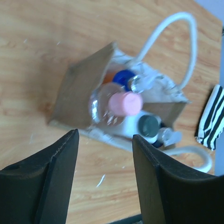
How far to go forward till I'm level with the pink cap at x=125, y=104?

0.07 m

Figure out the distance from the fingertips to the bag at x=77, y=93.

0.17 m

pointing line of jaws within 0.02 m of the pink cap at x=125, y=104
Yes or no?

no

